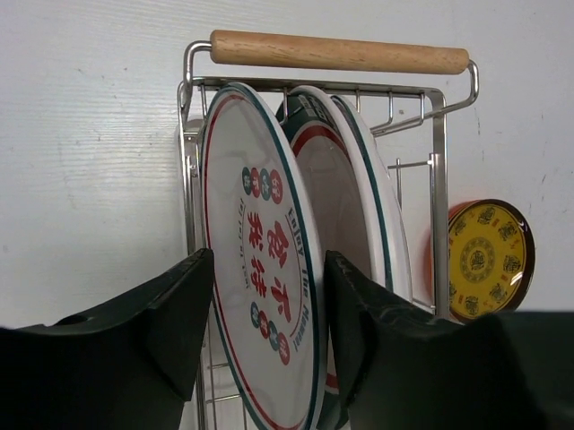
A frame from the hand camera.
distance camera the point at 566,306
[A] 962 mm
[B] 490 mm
[B] 490 mm
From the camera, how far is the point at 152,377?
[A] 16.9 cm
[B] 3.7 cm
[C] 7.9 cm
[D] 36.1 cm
[C] 7.9 cm
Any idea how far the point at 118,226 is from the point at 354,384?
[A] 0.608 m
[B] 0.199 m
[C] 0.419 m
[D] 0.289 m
[D] 0.289 m
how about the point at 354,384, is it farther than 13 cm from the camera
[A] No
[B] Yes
[A] No
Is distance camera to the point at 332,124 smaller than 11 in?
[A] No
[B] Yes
[B] Yes
